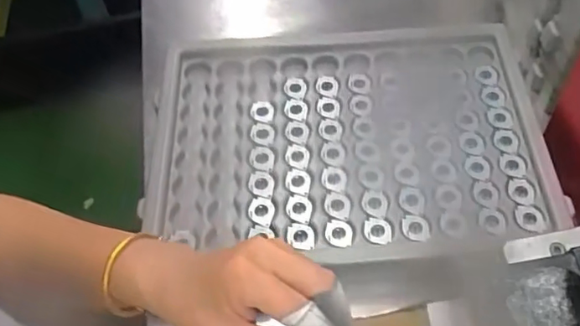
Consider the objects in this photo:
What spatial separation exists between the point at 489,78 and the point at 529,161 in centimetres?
11.7

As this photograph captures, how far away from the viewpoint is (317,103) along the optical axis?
599 mm

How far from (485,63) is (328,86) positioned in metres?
0.188

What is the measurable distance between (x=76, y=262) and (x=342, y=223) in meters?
0.224

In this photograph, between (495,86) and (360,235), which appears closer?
(360,235)

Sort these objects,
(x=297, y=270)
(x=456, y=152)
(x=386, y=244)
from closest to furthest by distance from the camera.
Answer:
(x=297, y=270) < (x=386, y=244) < (x=456, y=152)

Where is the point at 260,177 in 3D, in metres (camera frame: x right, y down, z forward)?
(-0.028, 0.014, 0.553)

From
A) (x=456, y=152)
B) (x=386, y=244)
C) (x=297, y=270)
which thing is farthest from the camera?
(x=456, y=152)

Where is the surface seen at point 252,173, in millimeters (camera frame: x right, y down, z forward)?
(-36, 10, 559)

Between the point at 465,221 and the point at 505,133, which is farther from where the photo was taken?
the point at 505,133

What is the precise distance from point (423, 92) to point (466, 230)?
179 millimetres

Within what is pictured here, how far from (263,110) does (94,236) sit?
0.791ft

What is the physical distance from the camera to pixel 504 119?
57.2cm

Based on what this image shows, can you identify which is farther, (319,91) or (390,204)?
(319,91)

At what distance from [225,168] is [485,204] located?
268 millimetres

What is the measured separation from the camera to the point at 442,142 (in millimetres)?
561

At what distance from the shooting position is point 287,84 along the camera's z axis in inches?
24.41

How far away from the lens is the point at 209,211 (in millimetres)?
543

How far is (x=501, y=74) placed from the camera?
0.611m

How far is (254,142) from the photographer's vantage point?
1.906 feet

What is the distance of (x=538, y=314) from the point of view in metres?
0.335

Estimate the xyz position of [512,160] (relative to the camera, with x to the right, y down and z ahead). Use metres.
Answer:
(0.225, -0.002, 0.541)

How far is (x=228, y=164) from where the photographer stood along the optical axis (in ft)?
1.938
